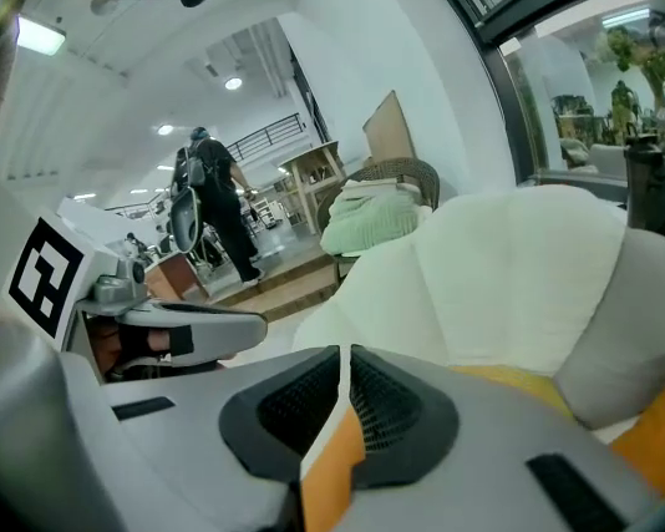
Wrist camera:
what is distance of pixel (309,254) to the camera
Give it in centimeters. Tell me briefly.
The z-distance from the camera to pixel (309,254) is 161.5 cm.

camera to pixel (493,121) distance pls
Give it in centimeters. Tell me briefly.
The depth of pixel (493,121) is 42.8 cm.

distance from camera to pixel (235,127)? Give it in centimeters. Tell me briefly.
Pixel (235,127) sits 473.9 cm from the camera.

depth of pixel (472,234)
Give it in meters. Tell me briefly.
Pixel (472,234) appears at a camera distance of 0.337 m.

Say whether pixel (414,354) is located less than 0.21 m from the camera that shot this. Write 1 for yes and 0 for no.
0

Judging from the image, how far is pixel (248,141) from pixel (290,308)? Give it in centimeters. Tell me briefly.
The distance from pixel (248,141) to pixel (290,308) is 657.9 cm.

